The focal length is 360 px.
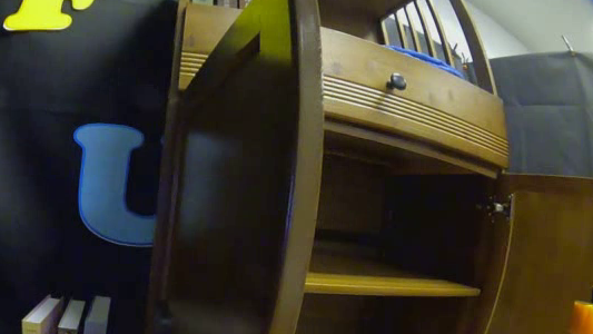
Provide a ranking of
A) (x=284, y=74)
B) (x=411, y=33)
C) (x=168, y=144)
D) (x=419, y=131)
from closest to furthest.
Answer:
(x=284, y=74) < (x=168, y=144) < (x=419, y=131) < (x=411, y=33)

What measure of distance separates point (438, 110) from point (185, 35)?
0.371 meters

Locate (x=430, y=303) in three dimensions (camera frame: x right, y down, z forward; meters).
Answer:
(0.298, 0.279, 0.653)

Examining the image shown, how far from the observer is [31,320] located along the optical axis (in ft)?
1.192

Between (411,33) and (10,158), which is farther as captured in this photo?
(411,33)

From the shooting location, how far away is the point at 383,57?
0.495 meters

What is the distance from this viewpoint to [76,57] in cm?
70.3

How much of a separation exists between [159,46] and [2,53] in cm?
39.1

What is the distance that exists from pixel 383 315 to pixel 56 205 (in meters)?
0.827

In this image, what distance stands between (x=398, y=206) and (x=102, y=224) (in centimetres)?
69.7

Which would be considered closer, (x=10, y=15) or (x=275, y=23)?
(x=275, y=23)

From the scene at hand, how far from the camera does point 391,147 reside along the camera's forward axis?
1.671 ft

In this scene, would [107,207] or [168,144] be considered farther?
[107,207]

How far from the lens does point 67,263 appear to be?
0.640 metres

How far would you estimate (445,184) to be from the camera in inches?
27.42

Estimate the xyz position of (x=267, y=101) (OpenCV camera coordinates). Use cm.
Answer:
(-1.0, -3.1, 14.9)

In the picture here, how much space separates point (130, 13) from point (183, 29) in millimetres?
541

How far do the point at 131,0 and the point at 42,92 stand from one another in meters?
0.381

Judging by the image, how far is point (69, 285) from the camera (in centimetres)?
63.5

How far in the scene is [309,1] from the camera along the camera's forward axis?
0.133 meters

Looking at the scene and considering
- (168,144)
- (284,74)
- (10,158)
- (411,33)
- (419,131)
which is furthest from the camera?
(411,33)

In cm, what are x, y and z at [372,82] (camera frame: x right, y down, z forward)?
(11.2, -13.1, 47.6)

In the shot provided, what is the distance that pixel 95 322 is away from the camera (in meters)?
0.410
